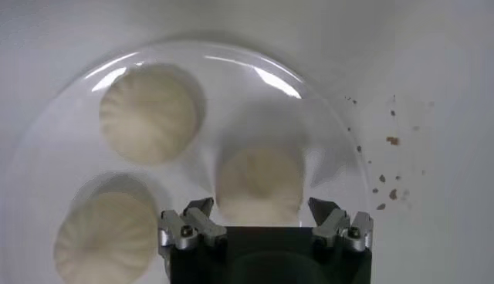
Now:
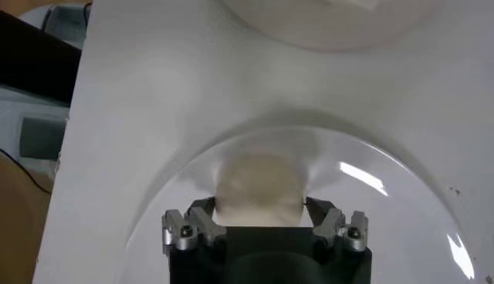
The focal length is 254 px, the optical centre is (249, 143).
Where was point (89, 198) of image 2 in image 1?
out of view
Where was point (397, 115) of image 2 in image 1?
[294, 32]
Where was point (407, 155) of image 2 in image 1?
[305, 71]
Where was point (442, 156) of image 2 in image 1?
[339, 69]
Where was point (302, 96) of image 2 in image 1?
[196, 18]
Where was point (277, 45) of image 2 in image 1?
out of view
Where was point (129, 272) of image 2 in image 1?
[15, 207]
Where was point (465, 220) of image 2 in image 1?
[361, 129]
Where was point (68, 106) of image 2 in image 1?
out of view
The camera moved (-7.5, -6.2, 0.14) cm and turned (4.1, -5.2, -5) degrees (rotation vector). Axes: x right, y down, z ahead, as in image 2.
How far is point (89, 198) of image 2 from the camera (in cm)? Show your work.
Same point in image 1: out of view, so can't triangulate
Estimated depth ≈ 24.9 cm
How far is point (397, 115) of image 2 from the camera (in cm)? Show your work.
Same point in image 1: (294, 32)
Lens distortion: small
Corrected for the turn = (294, 32) rotated by (-4.1, 5.2, 5) degrees = (325, 56)
Parallax in x = 325 − 397 = -72 px
Pixels from centre = 325 − 249 = 76 px
Depth = (focal length × move right − pixels from centre × move ahead) / parallax = (254 × (-7.5) − 76 × 0.14) / (-72) = (-1905 − 10.64) / (-72) = -1915.64 / (-72) = 26.6 cm
